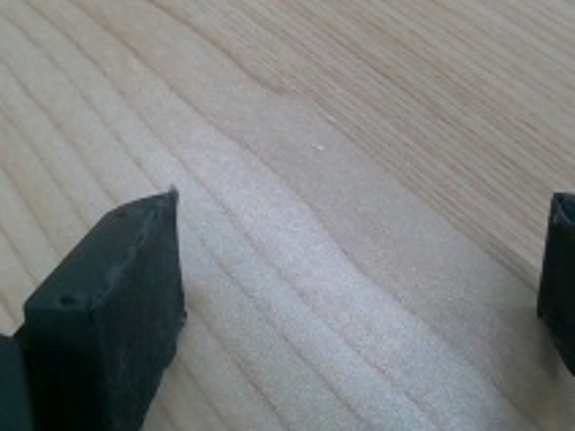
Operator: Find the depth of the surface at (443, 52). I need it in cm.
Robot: 13.6 centimeters
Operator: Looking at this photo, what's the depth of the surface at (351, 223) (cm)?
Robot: 11.6 centimeters
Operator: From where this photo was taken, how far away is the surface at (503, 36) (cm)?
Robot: 13.8 centimeters
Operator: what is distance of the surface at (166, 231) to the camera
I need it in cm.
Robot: 8.7 centimeters
